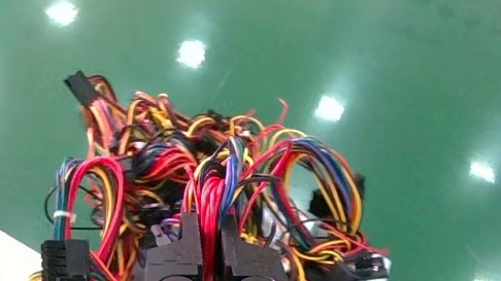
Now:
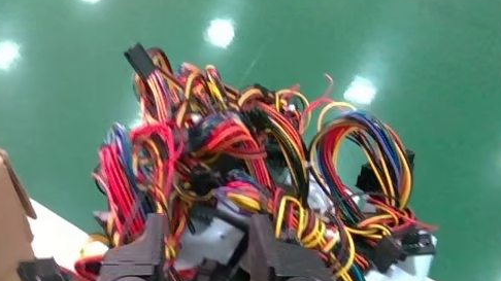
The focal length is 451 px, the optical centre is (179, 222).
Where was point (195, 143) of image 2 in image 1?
[139, 170]
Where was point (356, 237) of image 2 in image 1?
[308, 263]
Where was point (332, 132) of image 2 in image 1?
[283, 158]
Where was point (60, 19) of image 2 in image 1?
[29, 42]
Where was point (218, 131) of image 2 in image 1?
[161, 157]
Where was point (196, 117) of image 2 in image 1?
[139, 144]
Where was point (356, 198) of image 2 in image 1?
[308, 223]
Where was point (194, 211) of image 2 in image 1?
[144, 242]
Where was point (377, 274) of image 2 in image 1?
out of view
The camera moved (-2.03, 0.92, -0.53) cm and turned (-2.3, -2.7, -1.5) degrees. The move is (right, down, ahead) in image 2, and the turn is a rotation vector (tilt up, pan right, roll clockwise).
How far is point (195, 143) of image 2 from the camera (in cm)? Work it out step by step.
Match in image 1: (139, 170)
Lens distortion: small
Without the rotation = (139, 170) rotated by (2.3, 2.7, 1.5) degrees = (162, 151)
Disparity in x = 162 - 195 = -33 px
Pixels from centre = 162 - 179 = -17 px
Depth = (focal length · move right - pixels from centre · move ahead) / disparity = (451 · (-2.03) - (-17) · (-0.53)) / (-33) = (-915.53 - 9.01) / (-33) = -924.54 / (-33) = 28.0 cm
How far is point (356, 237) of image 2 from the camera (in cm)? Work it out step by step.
Match in image 1: (308, 263)
Lens distortion: small
Without the rotation = (308, 263) rotated by (2.3, 2.7, 1.5) degrees = (330, 249)
Disparity in x = 330 - 356 = -26 px
Pixels from centre = 330 - 179 = 151 px
Depth = (focal length · move right - pixels from centre · move ahead) / disparity = (451 · (-2.03) - 151 · (-0.53)) / (-26) = (-915.53 - (-80.03)) / (-26) = -835.5 / (-26) = 32.1 cm
